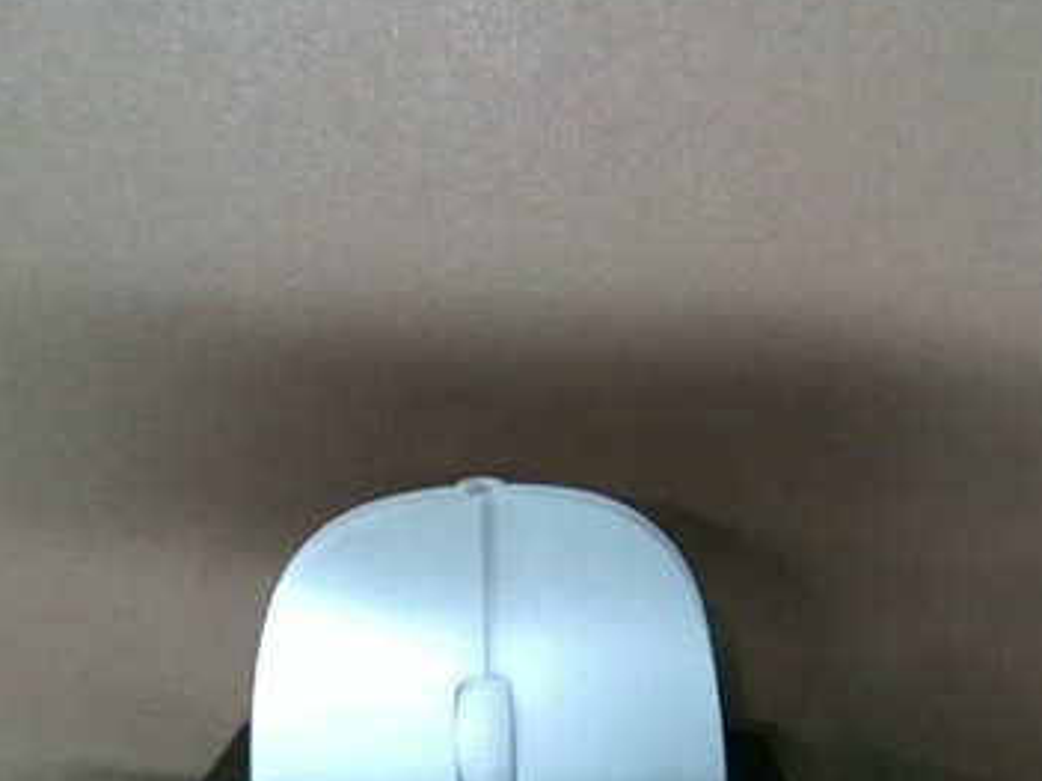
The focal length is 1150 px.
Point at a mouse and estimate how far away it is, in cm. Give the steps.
Location: (488, 776)
Edge pixels: (250, 767), (722, 761)
Size in the image = √((722 - 250)² + (767 - 761)²) = 472 px
True size ≈ 5.7 cm
Depth = focal length × true size / size in the image = 1150 × 5.7 / 472 = 13.9 cm
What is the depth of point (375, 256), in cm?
14.4
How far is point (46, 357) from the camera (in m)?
0.143
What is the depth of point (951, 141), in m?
0.146
